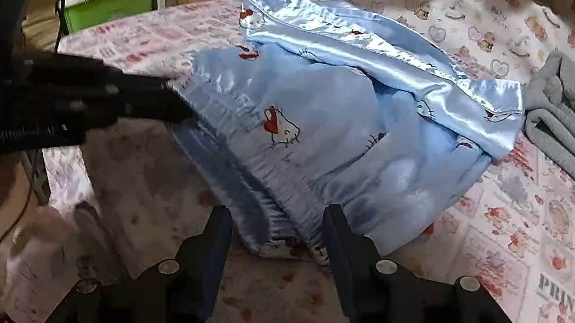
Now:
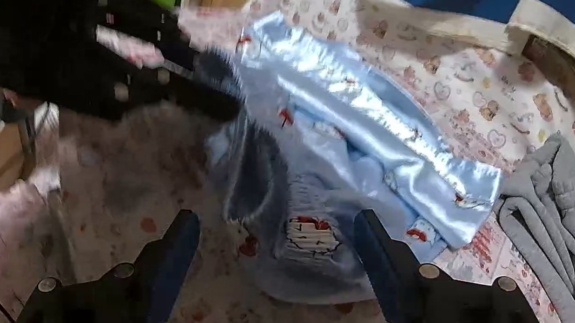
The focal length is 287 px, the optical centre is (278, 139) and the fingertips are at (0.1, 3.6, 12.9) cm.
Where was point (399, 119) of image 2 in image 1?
[412, 56]
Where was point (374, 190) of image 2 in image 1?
[411, 120]
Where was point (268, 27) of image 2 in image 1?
out of view
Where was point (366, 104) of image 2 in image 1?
[379, 47]
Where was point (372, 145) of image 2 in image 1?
[400, 79]
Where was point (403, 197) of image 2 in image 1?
[439, 121]
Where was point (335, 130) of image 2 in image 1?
[360, 71]
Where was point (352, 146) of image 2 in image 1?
[380, 84]
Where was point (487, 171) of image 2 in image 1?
[508, 85]
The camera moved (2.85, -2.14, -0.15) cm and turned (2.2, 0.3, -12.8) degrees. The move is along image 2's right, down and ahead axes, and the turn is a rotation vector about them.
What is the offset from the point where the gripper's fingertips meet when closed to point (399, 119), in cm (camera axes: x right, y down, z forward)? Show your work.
Match in image 1: (412, 56)
Lens distortion: too large to triangulate
Estimated depth ≈ 25.7 cm
Right of the camera ≈ 11.6 cm
Down from the camera ≈ -1.9 cm
From the fingertips = (right, down, depth) - fingertips = (11.6, -1.9, 25.7) - (0.1, 3.6, 12.9) = (11.5, -5.5, 12.8) cm
Between the fingers? no
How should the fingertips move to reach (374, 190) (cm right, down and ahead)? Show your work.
Match in image 1: (411, 120)
Lens distortion: too large to triangulate
Estimated depth ≈ 19.0 cm
Right of the camera ≈ 6.7 cm
Down from the camera ≈ 3.6 cm
From the fingertips = (right, down, depth) - fingertips = (6.7, 3.6, 19.0) - (0.1, 3.6, 12.9) = (6.6, 0.0, 6.1) cm
Between the fingers? no
